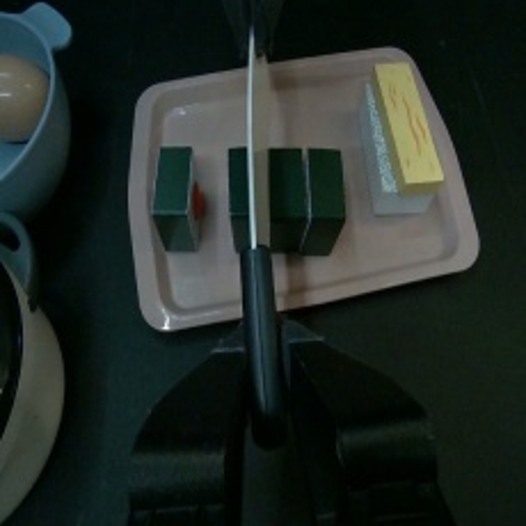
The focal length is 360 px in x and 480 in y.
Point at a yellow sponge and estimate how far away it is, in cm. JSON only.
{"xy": [412, 154], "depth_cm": 22.4}
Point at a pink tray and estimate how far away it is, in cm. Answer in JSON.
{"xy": [321, 99], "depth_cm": 27.9}
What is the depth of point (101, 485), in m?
0.20
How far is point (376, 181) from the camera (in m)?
0.24
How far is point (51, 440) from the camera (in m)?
0.19
